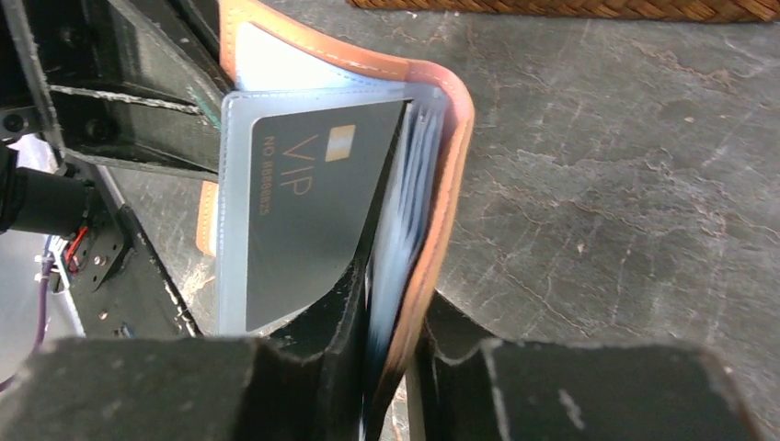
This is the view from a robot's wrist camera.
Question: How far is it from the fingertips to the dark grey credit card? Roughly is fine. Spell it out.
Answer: six centimetres

